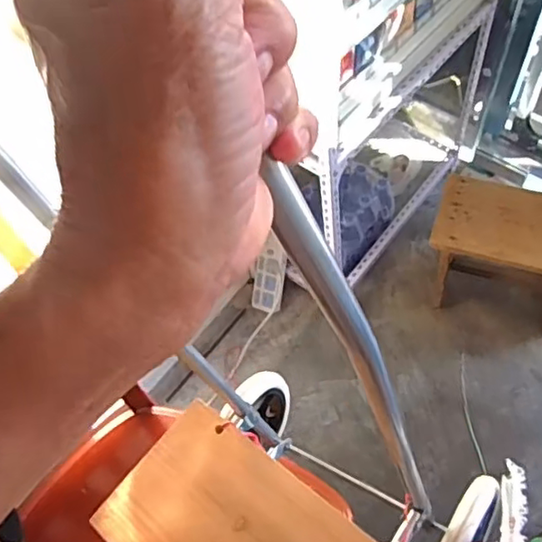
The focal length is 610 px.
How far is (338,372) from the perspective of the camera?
1457 millimetres

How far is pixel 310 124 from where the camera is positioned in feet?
0.621

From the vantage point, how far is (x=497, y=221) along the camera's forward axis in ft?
4.199

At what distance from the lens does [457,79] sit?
184.0cm

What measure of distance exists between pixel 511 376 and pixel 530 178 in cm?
58.0

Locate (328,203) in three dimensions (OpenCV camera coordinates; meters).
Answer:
(0.113, -0.122, 1.126)

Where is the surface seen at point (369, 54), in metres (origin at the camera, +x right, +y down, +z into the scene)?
(0.174, -0.365, 1.044)

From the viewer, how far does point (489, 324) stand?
57.20 inches

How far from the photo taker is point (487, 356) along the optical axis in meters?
1.412

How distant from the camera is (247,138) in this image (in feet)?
0.466

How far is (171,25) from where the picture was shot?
131 mm

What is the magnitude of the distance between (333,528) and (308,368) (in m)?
0.881

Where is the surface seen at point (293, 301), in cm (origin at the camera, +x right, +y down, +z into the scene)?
(6.2, 8.0, 151.1)

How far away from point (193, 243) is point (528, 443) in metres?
1.346

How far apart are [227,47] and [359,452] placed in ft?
4.199

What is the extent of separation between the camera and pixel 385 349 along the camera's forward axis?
57.13 inches

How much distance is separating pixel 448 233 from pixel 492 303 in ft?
1.003
